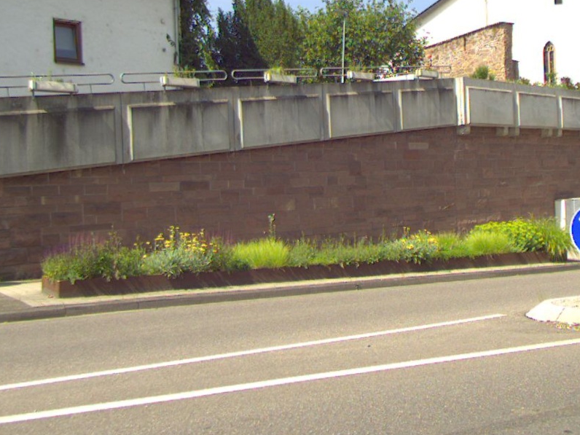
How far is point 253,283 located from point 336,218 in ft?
18.9

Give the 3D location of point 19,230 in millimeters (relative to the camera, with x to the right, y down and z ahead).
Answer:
(-4456, 195, 11918)

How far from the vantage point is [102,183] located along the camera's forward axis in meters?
12.9

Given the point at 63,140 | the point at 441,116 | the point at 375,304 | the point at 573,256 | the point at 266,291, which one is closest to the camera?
the point at 375,304

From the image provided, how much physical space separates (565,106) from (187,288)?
55.2 feet

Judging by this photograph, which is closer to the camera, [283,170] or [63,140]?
[63,140]

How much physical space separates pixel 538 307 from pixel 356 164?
9177 mm

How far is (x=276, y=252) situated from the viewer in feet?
40.2

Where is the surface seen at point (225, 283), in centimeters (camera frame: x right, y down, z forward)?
(-101, 99, 1142)

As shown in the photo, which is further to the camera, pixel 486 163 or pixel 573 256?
pixel 486 163

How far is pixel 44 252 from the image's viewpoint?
1223cm

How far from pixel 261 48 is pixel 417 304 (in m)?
15.3

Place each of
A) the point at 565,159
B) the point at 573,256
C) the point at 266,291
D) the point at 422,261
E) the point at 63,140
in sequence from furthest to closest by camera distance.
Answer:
the point at 565,159 → the point at 573,256 → the point at 422,261 → the point at 63,140 → the point at 266,291

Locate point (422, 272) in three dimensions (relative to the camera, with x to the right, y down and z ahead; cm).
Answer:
(247, 97, 1339)

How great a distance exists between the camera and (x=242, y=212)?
49.2 ft

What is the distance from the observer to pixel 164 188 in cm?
1374

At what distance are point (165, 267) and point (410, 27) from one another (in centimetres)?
4096

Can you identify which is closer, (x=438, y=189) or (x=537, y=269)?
(x=537, y=269)

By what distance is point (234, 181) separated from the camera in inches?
585

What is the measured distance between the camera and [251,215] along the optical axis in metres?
15.1

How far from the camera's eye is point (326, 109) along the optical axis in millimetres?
16330

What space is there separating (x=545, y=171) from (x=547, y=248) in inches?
264

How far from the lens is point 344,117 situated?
1668 centimetres
